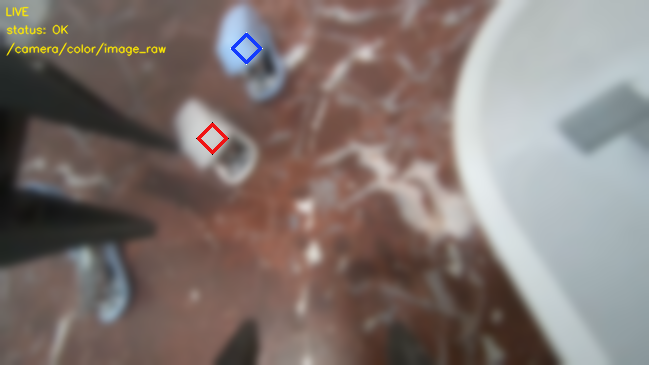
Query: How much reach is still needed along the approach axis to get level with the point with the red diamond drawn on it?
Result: The point with the red diamond drawn on it: 81mm.
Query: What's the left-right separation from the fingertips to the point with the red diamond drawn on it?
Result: Looks like 57mm left.
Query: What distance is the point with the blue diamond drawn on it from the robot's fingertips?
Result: It's 141mm.
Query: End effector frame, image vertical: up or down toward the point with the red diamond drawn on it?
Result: Move the hand up.
